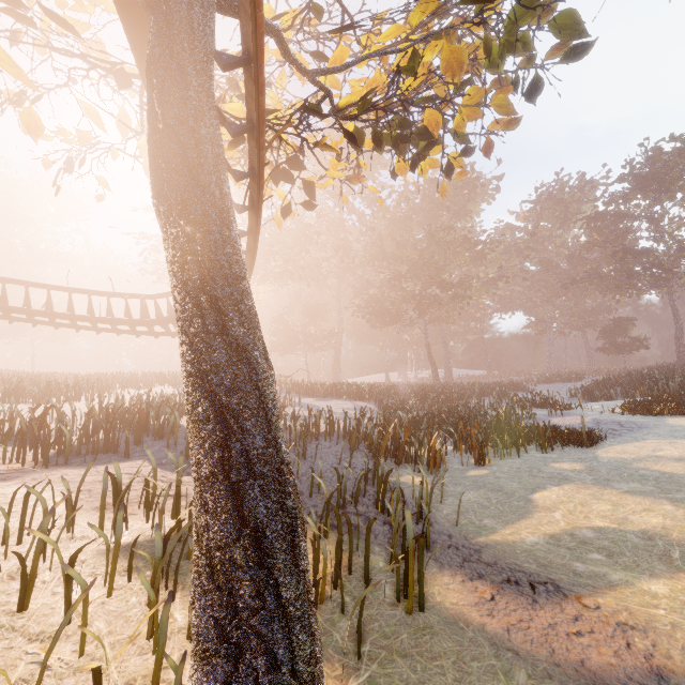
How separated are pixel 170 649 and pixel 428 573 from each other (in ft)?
10.3

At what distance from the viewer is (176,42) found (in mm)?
2691

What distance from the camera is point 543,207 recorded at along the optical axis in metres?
63.2

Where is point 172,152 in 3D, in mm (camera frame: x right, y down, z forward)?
(-1268, -1420, 2561)

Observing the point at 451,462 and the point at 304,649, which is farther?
the point at 451,462

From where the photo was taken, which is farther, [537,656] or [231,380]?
[537,656]

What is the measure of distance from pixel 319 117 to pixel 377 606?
820 centimetres

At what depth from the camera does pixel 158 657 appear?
2.50m

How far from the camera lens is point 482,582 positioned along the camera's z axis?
4.47 metres

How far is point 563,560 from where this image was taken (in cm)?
500

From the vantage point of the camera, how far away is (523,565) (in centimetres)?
489

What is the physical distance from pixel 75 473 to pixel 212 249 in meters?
7.53

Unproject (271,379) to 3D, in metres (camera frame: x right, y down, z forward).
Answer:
(-0.53, 0.28, 2.56)

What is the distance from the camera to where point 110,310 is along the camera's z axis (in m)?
17.1

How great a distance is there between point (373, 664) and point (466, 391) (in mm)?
31787

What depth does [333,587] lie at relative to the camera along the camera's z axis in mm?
4172

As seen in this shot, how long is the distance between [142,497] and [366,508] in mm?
4169

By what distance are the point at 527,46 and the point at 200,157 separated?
663cm

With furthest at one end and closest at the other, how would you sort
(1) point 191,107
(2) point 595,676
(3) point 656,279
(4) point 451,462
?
1. (3) point 656,279
2. (4) point 451,462
3. (2) point 595,676
4. (1) point 191,107

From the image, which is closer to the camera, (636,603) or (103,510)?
(636,603)

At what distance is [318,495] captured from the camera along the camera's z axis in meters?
7.00

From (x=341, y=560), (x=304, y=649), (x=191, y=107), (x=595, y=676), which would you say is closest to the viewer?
(x=304, y=649)

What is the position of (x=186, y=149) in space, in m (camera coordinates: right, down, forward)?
(-1.17, -1.46, 2.58)
